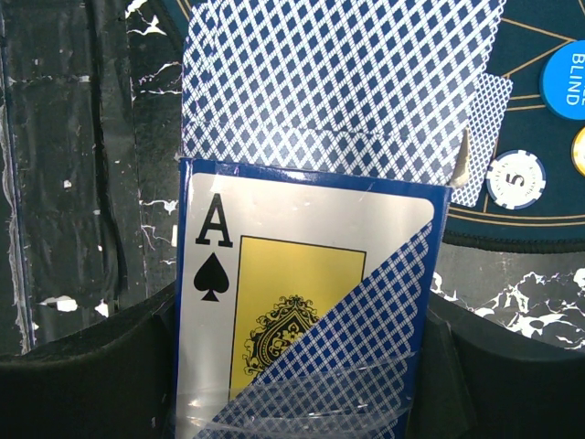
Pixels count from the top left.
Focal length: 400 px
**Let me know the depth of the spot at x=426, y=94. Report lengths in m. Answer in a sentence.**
Relative to the camera, the spot at x=426, y=94 sits at a depth of 0.090 metres.

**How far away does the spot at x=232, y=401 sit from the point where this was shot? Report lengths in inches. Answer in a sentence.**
The spot at x=232, y=401 has a depth from the camera of 4.0 inches.

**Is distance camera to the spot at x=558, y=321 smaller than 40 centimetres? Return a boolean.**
true

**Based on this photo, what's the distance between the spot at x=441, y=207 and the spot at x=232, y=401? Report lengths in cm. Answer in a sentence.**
The segment joining the spot at x=441, y=207 and the spot at x=232, y=401 has a length of 7.1 centimetres.

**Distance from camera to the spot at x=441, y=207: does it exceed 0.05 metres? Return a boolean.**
true

